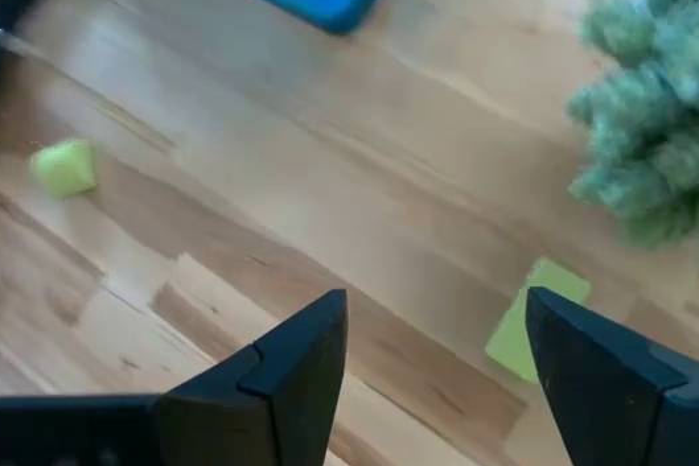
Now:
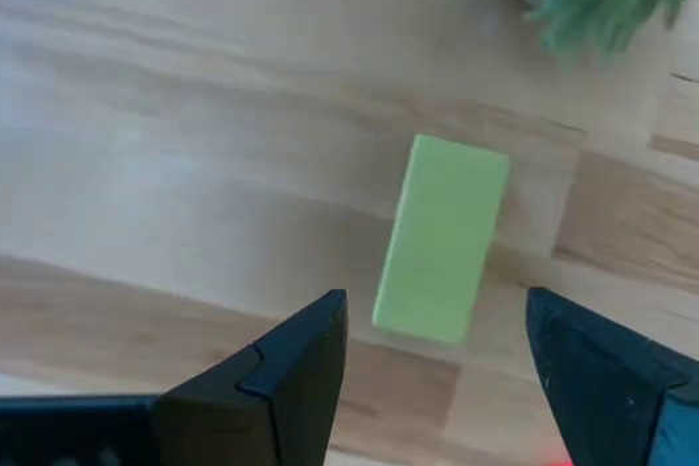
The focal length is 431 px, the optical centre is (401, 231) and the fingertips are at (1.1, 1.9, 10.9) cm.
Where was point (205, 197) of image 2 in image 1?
[414, 254]
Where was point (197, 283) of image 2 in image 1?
[388, 295]
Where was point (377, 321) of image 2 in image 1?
[488, 351]
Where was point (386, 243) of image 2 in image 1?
[505, 310]
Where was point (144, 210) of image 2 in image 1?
[379, 250]
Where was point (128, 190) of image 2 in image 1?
[376, 238]
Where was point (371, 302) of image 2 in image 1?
[484, 341]
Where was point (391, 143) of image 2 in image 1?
[527, 256]
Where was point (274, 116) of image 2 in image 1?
[468, 225]
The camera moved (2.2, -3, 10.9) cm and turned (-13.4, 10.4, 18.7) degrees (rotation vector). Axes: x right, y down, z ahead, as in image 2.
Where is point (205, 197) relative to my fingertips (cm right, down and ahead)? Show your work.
Match in image 1: (414, 254)
Lens distortion: small
With the camera's turn undone = (414, 254) rotated by (13.4, -10.4, -18.7) degrees = (326, 161)
Disparity in x = 326 − 205 = 121 px
Pixels from centre = 326 − 401 = -75 px
Depth = (focal length × move right − pixels from centre × move ahead) / disparity = (431 × 2.2 − (-75) × 10.9) / 121 = (948.2 − (-817.5)) / 121 = 1765.7 / 121 = 14.6 cm
Right of the camera = (x − centre x) × depth / focal length = (205 − 401) × 14.6 / 431 = -6.6 cm
Down from the camera = (y − centre y) × depth / focal length = (197 − 231) × 14.6 / 431 = -1.2 cm
From the fingertips = (right, down, depth) − fingertips = (-6.6, -1.2, 14.6) − (1.1, 1.9, 10.9) = (-7.7, -3.1, 3.7) cm
If I closed now, would that point be between the fingertips? no
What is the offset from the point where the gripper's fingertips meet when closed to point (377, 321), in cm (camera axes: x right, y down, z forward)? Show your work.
Match in image 1: (488, 351)
Lens distortion: small
With the camera's turn undone = (488, 351) rotated by (13.4, -10.4, -18.7) degrees = (424, 227)
Disparity in y = 227 − 321 = -94 px
Pixels from centre = 227 − 231 = -4 px
Depth = (focal length × move down − pixels from centre × move ahead) / disparity = (431 × (-3) − (-4) × 10.9) / (-94) = (-1293 − (-43.6)) / (-94) = -1249.4 / (-94) = 13.3 cm
Right of the camera = (x − centre x) × depth / focal length = (377 − 401) × 13.3 / 431 = -0.7 cm
Down from the camera = (y − centre y) × depth / focal length = (321 − 231) × 13.3 / 431 = 2.8 cm
From the fingertips = (right, down, depth) − fingertips = (-0.7, 2.8, 13.3) − (1.1, 1.9, 10.9) = (-1.8, 0.9, 2.4) cm
If I closed now, would that point be between the fingertips? no
